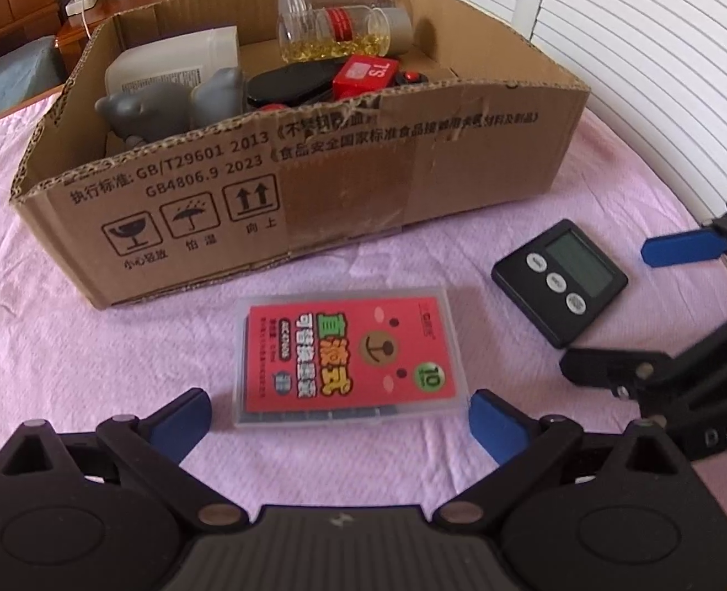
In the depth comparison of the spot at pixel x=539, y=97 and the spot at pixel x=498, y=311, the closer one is the spot at pixel x=539, y=97.
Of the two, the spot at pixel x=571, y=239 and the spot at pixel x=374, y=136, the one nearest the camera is the spot at pixel x=374, y=136.
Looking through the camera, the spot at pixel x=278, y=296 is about 16.8 cm away.
